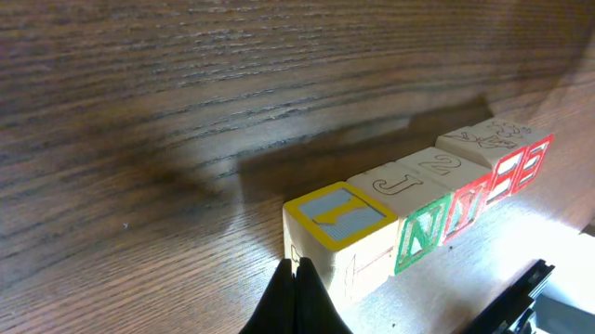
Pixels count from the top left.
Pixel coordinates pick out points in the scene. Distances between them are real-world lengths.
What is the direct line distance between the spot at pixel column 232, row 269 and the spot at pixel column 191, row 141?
5.2 cm
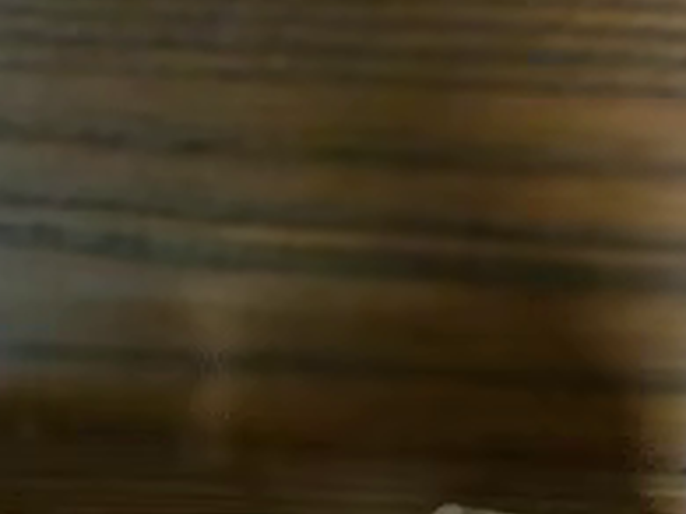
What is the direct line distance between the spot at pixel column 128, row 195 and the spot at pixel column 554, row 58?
4.2 cm
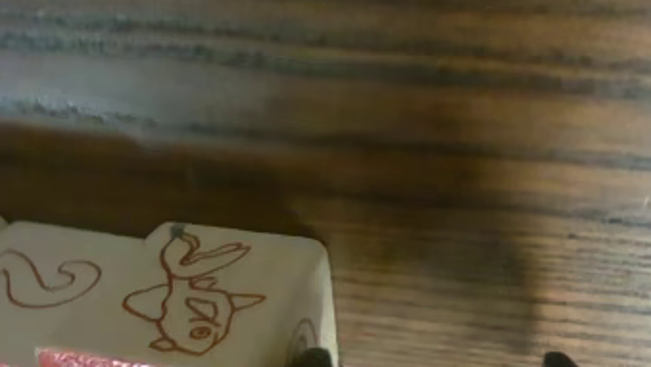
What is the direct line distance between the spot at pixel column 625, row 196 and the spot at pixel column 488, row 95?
2.5 cm
